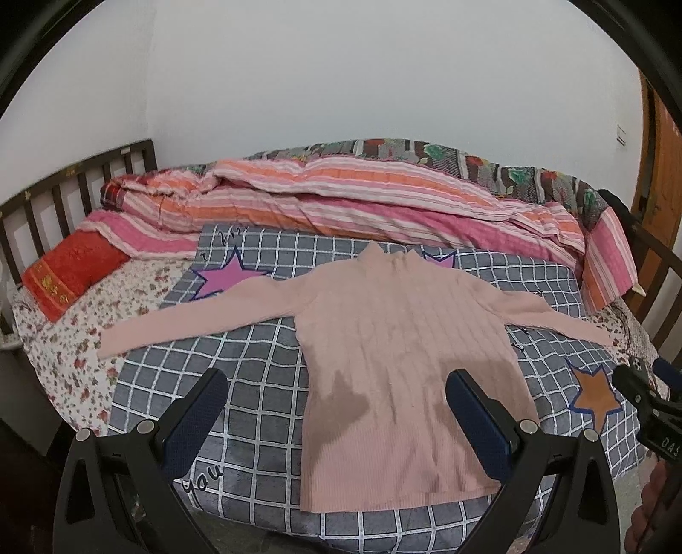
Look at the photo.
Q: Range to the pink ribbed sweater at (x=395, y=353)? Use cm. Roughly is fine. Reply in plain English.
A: From where the picture was taken, the pink ribbed sweater at (x=395, y=353) is about 37cm away.
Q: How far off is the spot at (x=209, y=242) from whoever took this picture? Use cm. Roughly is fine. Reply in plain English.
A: The spot at (x=209, y=242) lies at roughly 58cm from the camera.
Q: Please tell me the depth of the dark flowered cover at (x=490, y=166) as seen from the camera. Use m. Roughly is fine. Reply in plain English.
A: The dark flowered cover at (x=490, y=166) appears at a camera distance of 0.62m.
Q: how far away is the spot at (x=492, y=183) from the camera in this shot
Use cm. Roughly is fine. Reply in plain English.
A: In camera coordinates, the spot at (x=492, y=183) has a depth of 62cm.
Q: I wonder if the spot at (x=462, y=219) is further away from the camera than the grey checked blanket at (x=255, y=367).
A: Yes
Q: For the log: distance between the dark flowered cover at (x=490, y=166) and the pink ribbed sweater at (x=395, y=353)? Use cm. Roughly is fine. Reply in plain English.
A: The Euclidean distance from the dark flowered cover at (x=490, y=166) to the pink ribbed sweater at (x=395, y=353) measures 66cm.
